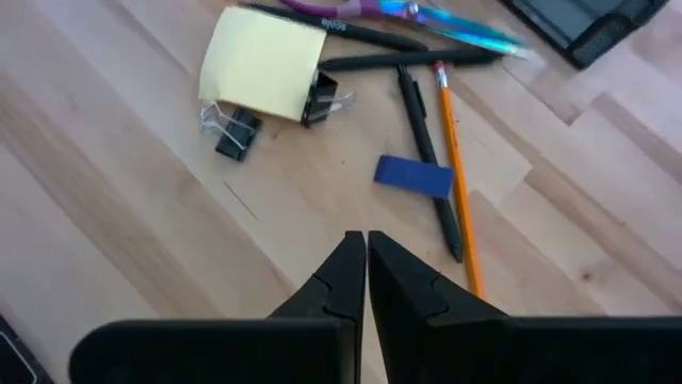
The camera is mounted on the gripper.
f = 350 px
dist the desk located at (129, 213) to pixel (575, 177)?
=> It comes to 312mm.
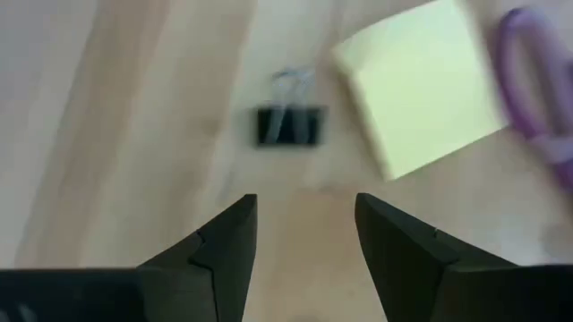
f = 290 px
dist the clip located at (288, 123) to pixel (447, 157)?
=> It comes to 86mm.
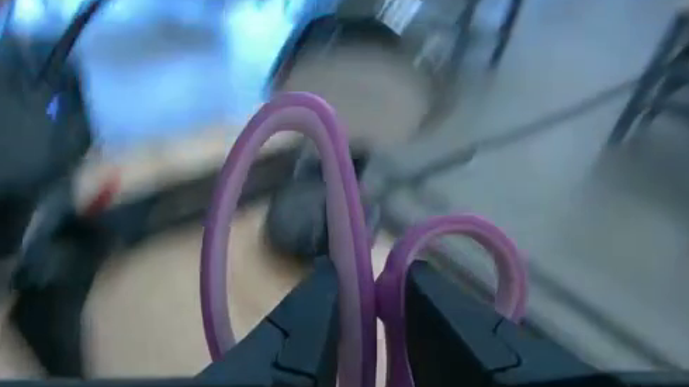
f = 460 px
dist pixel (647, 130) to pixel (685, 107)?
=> It comes to 264mm.
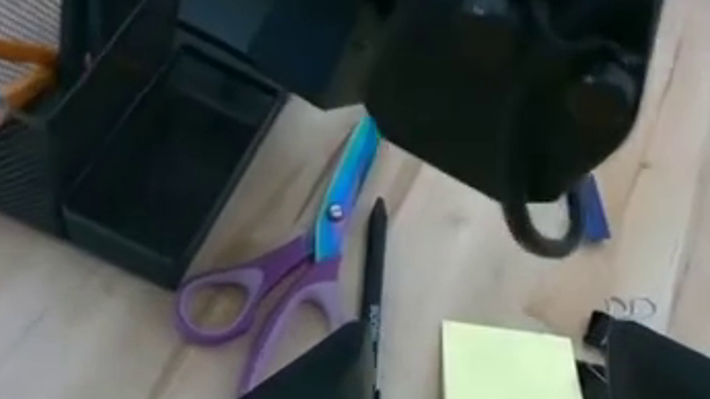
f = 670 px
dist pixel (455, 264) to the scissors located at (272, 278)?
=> It comes to 102mm.
